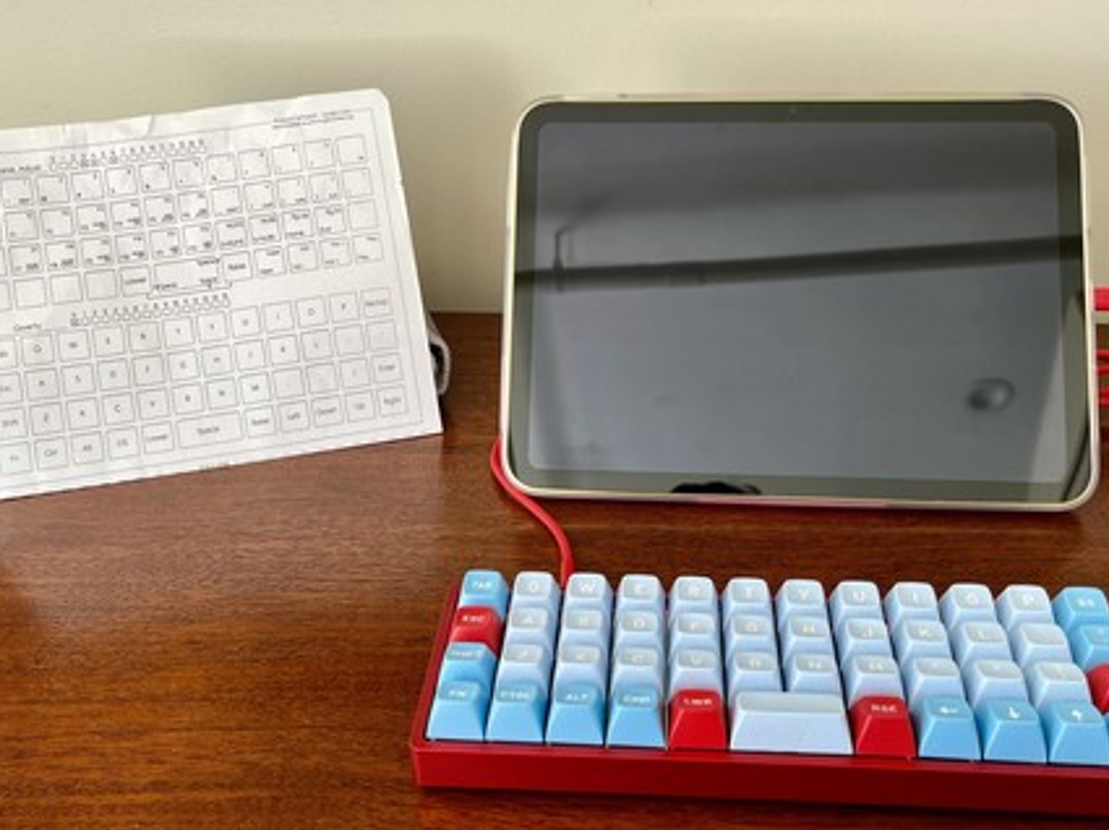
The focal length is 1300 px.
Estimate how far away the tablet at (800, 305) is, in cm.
64.7
